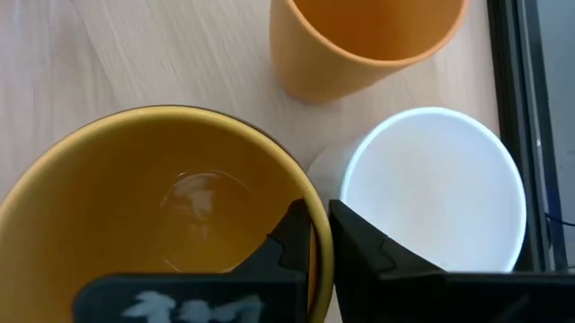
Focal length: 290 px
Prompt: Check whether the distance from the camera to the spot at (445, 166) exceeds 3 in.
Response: Yes.

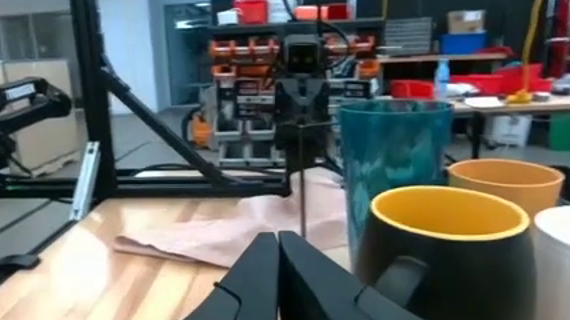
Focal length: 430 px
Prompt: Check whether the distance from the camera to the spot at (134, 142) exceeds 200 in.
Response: No.

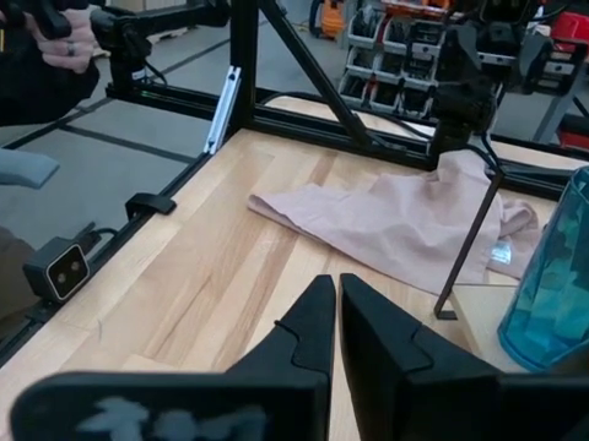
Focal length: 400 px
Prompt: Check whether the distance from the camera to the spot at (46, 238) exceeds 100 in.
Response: No.

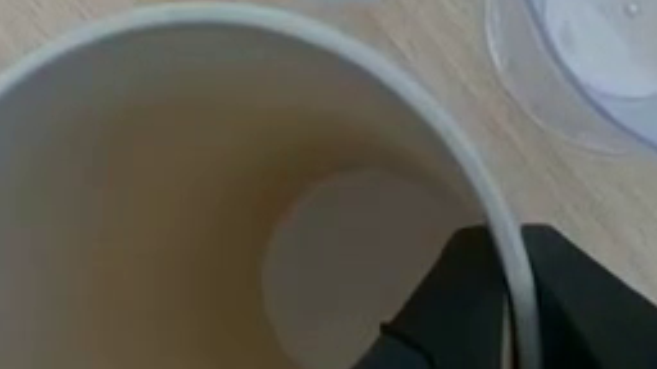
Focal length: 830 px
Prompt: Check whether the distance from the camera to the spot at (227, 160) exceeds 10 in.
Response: No.

